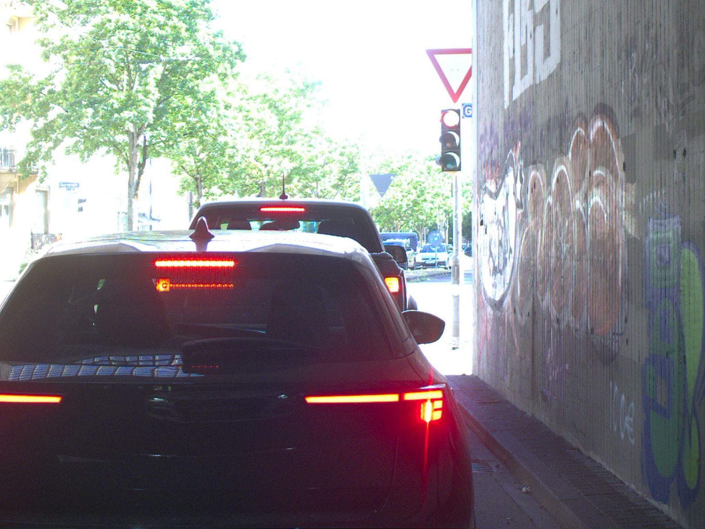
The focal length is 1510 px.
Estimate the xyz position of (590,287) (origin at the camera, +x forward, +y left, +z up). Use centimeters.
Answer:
(1006, -158, -15)

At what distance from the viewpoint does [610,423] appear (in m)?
9.46

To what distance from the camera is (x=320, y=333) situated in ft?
15.3

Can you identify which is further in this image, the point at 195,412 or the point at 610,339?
the point at 610,339

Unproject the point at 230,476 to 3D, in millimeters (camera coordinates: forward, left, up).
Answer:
(4297, 348, -600)

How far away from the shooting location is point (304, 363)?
4401 millimetres

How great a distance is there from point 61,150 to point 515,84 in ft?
147

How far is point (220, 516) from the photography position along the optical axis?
4326 mm

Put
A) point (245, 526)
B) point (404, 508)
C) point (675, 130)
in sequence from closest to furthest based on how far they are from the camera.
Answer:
point (245, 526) → point (404, 508) → point (675, 130)

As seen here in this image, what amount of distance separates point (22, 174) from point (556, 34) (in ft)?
172

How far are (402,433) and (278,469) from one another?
383mm

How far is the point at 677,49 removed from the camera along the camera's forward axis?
25.1 ft

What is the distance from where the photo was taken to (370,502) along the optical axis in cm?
432

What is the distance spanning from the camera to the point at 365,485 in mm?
4481

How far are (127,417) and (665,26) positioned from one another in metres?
4.58

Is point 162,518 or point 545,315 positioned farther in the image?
point 545,315

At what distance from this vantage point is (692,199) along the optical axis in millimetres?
7380

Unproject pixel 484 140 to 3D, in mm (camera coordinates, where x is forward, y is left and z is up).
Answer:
(15973, -1392, 1302)

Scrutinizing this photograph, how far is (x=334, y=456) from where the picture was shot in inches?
172

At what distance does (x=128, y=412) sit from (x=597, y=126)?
610 cm

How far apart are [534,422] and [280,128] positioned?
189ft

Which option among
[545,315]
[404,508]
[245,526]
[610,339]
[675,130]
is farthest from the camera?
[545,315]

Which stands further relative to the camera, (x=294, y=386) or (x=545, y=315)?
(x=545, y=315)
